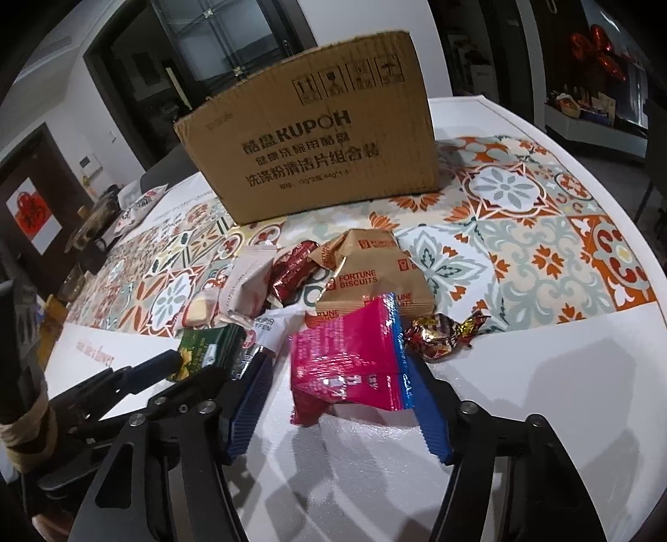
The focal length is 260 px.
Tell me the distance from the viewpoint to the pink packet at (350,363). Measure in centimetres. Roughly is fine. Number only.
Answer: 11
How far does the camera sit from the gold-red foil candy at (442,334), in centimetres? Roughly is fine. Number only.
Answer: 12
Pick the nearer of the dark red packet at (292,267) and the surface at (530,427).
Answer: surface at (530,427)
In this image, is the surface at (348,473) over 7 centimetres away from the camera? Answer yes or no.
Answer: Yes
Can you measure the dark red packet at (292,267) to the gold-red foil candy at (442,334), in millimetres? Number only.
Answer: 114
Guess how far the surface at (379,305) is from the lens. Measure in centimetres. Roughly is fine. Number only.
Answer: 12
